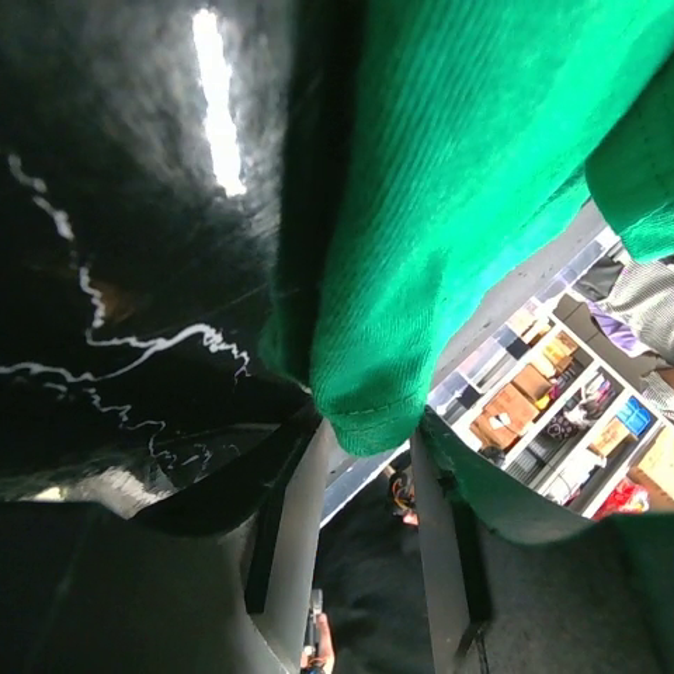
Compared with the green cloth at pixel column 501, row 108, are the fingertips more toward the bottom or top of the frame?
bottom
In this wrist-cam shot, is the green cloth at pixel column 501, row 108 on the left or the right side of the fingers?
right
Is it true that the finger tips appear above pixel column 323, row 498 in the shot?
yes
